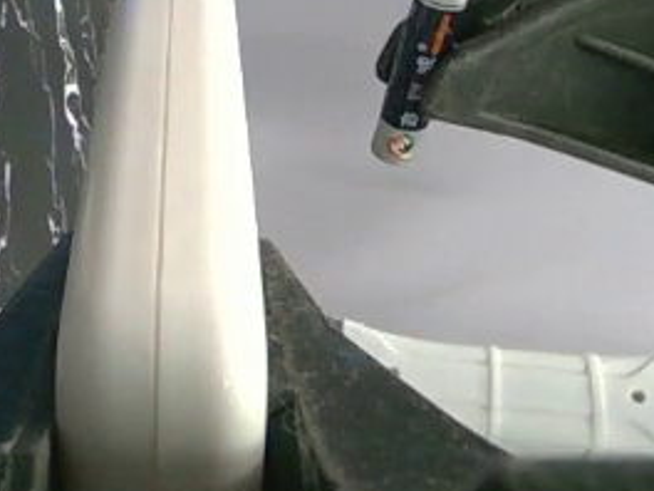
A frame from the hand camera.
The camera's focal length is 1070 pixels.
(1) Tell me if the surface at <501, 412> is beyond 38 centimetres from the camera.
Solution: yes
